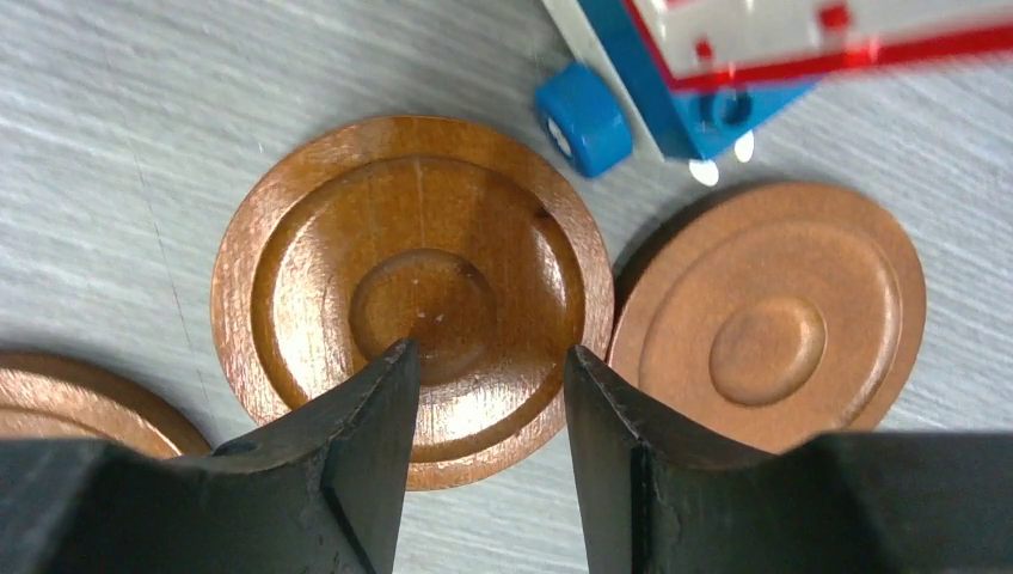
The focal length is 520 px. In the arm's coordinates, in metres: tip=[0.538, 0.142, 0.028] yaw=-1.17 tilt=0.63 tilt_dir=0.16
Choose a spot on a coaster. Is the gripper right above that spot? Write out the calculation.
Coaster: at (772, 322)
Spot straight below the gripper: (489, 354)
Gap right in the picture ≈ 0.093 m
Gap up in the picture ≈ 0.004 m
Picture right, in the arm's axes = (cos(yaw), sin(yaw)) = (cos(-1.17), sin(-1.17)) = (0.390, -0.921)
Picture up, in the arm's axes = (-sin(yaw), cos(yaw)) = (0.921, 0.390)
Move = gap right × picture right + gap up × picture up = 0.093 × (0.390, -0.921) + 0.004 × (0.921, 0.390) = (0.040, -0.084) m
Goal = tip + move = (0.538, 0.142) + (0.040, -0.084) = (0.578, 0.058) m
Length of the move = √(0.040² + (-0.084)²) = 0.093 m
Lined up (within 0.02 m)? 0.093 ≥ 0.02, so no
